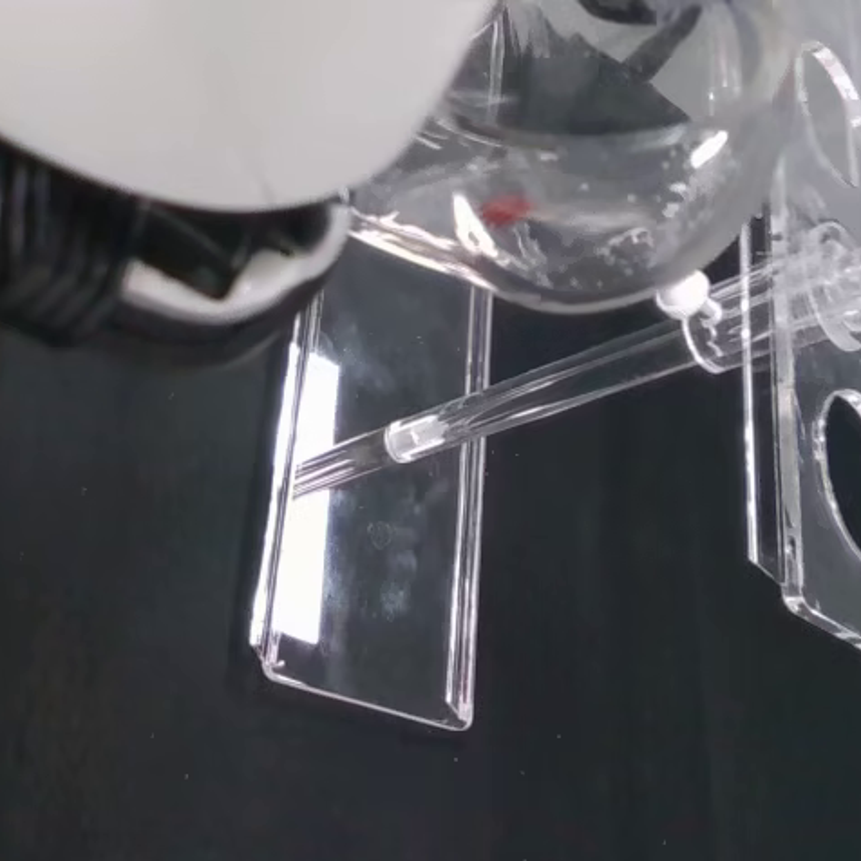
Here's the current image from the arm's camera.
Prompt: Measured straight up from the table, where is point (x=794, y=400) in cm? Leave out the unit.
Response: 18.0

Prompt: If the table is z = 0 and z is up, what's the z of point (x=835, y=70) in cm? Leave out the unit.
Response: 18.5

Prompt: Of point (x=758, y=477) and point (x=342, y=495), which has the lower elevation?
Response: point (x=342, y=495)

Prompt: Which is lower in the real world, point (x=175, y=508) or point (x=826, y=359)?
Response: point (x=175, y=508)

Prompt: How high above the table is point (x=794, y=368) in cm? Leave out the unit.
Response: 17.9

